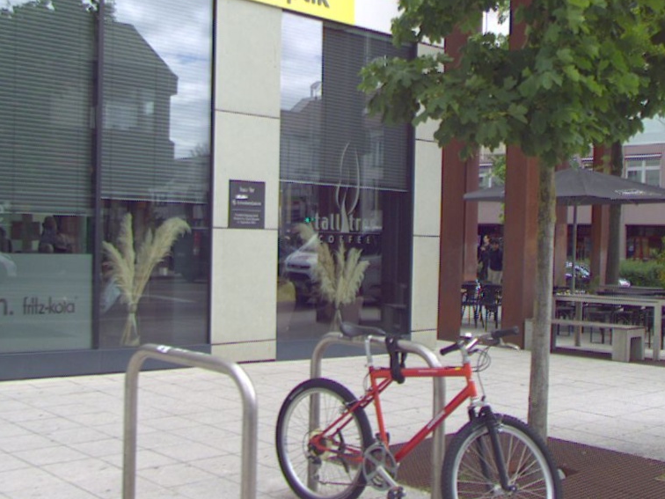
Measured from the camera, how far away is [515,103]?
4943 mm

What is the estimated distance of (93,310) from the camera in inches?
334

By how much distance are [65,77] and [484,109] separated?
4811 millimetres

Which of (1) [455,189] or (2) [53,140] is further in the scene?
(1) [455,189]

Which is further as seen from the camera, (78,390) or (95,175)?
(95,175)

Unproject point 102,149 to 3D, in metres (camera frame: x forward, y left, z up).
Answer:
(8.39, 2.26, 0.95)

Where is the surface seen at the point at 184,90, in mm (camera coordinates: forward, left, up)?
(9258, 1595, 1642)

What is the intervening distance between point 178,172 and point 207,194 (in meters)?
0.41

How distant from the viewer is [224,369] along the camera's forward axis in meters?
9.05

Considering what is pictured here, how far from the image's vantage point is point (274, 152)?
998 centimetres

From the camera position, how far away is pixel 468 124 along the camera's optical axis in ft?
16.5

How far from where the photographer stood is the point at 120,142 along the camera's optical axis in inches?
341

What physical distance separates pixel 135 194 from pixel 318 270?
2.88 metres

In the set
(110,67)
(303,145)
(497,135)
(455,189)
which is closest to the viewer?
(497,135)

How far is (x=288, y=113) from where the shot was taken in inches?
402

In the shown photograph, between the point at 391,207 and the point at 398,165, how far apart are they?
22.0 inches

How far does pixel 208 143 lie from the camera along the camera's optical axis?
9396 mm

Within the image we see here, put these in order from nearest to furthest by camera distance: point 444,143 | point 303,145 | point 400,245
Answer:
point 444,143 < point 303,145 < point 400,245

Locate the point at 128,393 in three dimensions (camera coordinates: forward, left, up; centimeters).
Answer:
(746, 177, -120)

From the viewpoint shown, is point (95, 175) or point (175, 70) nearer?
point (95, 175)

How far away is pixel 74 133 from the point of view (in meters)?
8.36

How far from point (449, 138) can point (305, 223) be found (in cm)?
556

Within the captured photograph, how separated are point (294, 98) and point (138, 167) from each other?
7.49 feet
